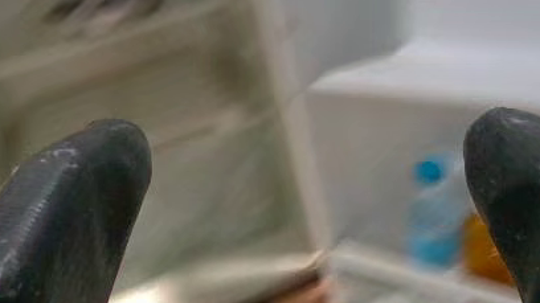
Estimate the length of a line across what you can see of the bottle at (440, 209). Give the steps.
Real span ≈ 11.9 cm
Edges: (440, 155), (440, 267)
Span in pixels = 267 - 155 = 112 px
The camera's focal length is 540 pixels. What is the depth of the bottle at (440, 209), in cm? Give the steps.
Distance = focal length * real span / span in pixels = 540 * 11.9 / 112 = 57.4 cm
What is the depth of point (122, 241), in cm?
9.2
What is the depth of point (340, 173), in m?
0.572
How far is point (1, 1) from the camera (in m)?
0.820
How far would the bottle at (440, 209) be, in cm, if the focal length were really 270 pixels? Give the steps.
Distance = focal length * real span / span in pixels = 270 * 11.9 / 112 = 28.7 cm
